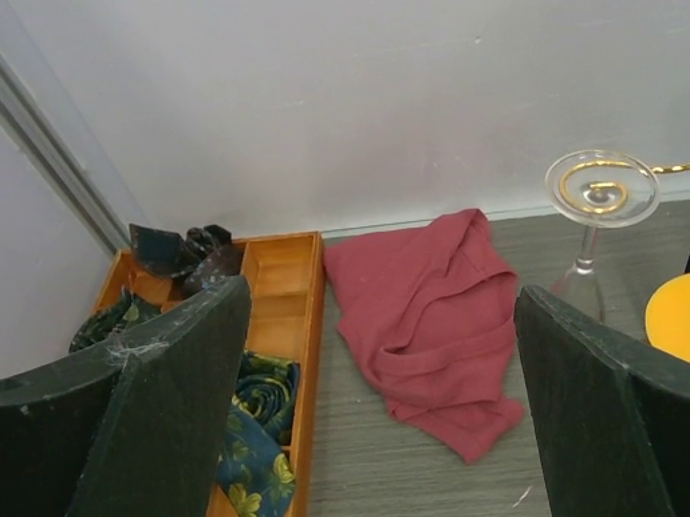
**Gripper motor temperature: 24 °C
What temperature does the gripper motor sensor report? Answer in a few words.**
24 °C

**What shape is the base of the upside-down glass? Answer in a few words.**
Round, like a flat disc

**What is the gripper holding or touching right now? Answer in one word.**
Nothing

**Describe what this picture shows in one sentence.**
Two dark gripper fingers are open above a grey surface with a crumpled red cloth, a wooden tray holding dark patterned fabric, an upside-down glass and part of a yellow object, with a pale wall behind.

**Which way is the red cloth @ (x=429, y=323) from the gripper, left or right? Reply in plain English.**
Relative to the gripper, the red cloth @ (x=429, y=323) is on the right.

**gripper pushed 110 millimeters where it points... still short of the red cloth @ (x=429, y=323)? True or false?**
True

